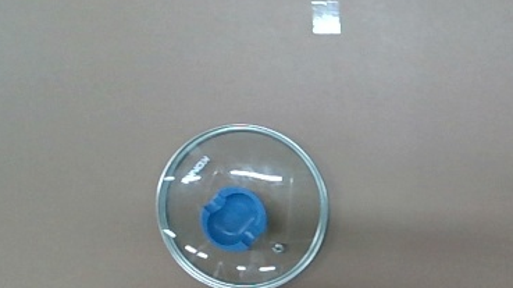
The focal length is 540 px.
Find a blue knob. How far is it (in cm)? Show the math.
Location: (232, 219)
Edges: (212, 243), (256, 194)
Apparent size = √((256 − 212)² + (243 − 194)²) = 66 px
Physical size ≈ 6.1 cm
Distance from the camera = focal length × physical size / apparent size = 540 × 6.1 / 66 = 49.9 cm
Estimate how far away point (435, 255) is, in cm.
54.6
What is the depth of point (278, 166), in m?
0.535
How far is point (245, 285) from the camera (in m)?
0.554
